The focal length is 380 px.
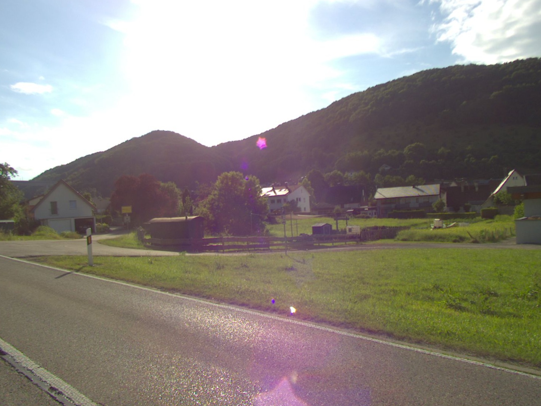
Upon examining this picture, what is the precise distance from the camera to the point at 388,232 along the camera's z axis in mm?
44589

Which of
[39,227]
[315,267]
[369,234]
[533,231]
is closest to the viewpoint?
[315,267]

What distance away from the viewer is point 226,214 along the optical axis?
1964 inches

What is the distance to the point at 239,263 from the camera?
1488 centimetres

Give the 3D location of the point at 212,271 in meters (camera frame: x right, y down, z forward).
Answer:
(-2.08, 2.38, 13.40)

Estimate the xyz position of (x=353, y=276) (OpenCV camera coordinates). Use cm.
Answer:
(259, 223, 1179)

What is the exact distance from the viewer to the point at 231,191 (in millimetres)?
51915

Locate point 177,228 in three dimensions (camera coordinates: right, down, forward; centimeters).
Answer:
(-613, 166, 2439)

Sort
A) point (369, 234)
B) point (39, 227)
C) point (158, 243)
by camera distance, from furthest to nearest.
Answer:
point (39, 227) → point (369, 234) → point (158, 243)

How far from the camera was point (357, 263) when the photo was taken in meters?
16.4

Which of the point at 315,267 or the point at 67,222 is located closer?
the point at 315,267

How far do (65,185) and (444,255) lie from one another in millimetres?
56627

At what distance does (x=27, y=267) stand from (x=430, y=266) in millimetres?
13962

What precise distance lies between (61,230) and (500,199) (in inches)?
3263

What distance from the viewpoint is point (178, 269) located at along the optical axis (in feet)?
43.2

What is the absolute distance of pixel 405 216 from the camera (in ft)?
260

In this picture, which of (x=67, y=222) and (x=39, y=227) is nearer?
(x=39, y=227)

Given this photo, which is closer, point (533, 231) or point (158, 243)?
point (158, 243)

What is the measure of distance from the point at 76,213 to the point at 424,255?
181ft

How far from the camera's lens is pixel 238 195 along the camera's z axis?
4993 cm

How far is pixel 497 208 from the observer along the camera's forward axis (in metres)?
71.2

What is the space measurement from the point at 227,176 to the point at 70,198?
27.1 metres

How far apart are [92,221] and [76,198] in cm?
877
